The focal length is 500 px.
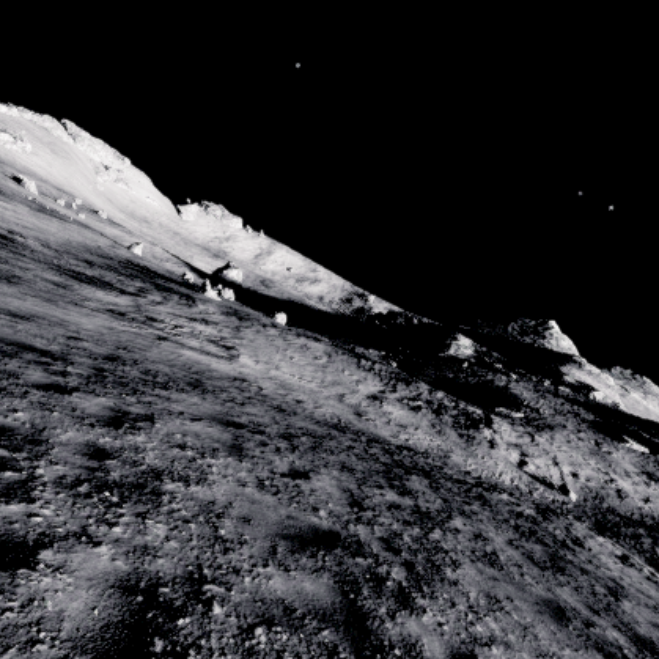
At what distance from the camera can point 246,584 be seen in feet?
14.1

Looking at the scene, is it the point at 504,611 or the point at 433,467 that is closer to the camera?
the point at 504,611

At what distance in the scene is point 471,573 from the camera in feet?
25.7

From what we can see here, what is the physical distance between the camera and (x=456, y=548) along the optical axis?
8.83 meters

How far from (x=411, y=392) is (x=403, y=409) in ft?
13.8

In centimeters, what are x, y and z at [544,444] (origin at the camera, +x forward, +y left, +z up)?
(3236, -1251, -671)

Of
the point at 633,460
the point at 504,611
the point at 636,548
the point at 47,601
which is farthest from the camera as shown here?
the point at 633,460

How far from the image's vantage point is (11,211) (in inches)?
1259

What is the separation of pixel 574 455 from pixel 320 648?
1303 inches

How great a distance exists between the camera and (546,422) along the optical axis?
138 feet

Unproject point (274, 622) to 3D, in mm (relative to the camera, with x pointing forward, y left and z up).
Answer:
(3983, 449, -2231)

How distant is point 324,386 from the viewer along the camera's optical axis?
2380 cm

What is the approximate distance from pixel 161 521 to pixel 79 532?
941mm

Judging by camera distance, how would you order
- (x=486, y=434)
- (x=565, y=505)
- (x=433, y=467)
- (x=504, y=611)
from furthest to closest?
1. (x=486, y=434)
2. (x=565, y=505)
3. (x=433, y=467)
4. (x=504, y=611)

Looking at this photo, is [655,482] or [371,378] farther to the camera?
[655,482]

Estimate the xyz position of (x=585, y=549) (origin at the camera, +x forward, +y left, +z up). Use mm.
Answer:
(15263, -6872, -5978)

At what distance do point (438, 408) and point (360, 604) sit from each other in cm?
2507

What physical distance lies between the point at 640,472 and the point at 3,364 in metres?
40.5

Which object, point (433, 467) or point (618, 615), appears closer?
point (618, 615)

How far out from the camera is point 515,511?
15.7 metres

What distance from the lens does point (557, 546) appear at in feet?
43.5

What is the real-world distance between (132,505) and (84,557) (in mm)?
1124

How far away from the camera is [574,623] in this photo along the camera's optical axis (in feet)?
25.9
